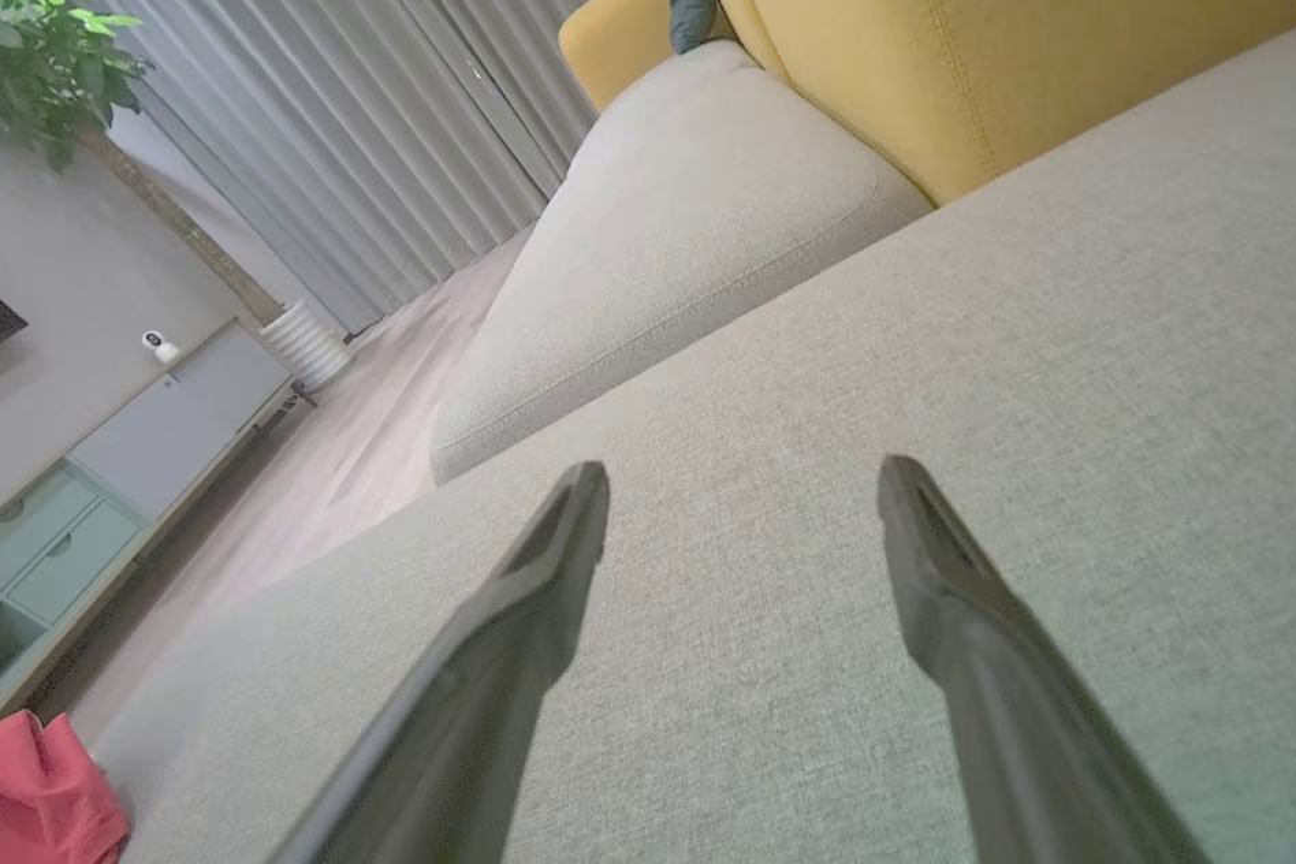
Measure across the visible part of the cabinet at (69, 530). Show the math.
Real span ≈ 36.8 cm
Opposite edges: (29, 485), (117, 583)
Span in pixels = sqrt((117 - 29)^2 + (583 - 485)^2) = 132 px
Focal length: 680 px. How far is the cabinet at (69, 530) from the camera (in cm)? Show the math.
Depth = focal length * real span / span in pixels = 680 * 36.8 / 132 = 189.6 cm
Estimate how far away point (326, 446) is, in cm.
238.8
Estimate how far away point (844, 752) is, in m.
0.17
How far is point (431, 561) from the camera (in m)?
0.38
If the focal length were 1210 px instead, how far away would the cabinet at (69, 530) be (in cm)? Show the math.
Depth = focal length * real span / span in pixels = 1210 * 36.8 / 132 = 337.3 cm
